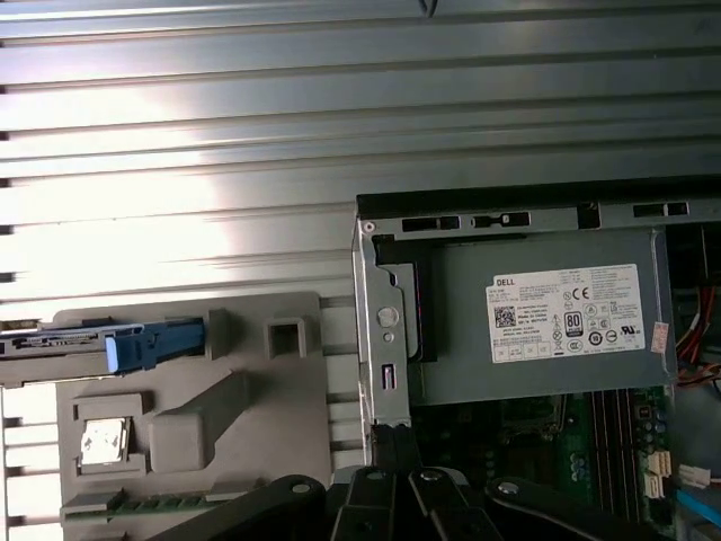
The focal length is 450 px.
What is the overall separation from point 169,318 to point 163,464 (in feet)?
0.508

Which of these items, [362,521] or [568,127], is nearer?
[362,521]

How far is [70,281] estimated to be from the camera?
1.208 feet

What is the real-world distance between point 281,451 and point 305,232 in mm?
180

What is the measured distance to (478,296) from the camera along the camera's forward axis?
0.711 ft

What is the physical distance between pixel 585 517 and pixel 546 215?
0.147 m

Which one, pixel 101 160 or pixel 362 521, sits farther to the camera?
pixel 101 160

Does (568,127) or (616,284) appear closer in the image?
(616,284)

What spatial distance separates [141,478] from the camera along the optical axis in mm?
356

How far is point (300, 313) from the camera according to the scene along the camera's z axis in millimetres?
367

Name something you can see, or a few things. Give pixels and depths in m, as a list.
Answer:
- grey holder (281, 417): 0.362 m
- grey power supply (541, 349): 0.217 m
- disk (58, 334): 0.220 m

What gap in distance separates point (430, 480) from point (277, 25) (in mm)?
391

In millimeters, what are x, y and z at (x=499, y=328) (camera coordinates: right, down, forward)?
(68, 25, 217)

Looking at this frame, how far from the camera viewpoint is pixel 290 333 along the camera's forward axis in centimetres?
35.0

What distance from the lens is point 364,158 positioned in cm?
37.9

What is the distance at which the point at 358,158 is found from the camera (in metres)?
0.379

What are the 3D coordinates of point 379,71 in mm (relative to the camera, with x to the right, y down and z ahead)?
(16, -176, 382)

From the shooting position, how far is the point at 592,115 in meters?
0.386
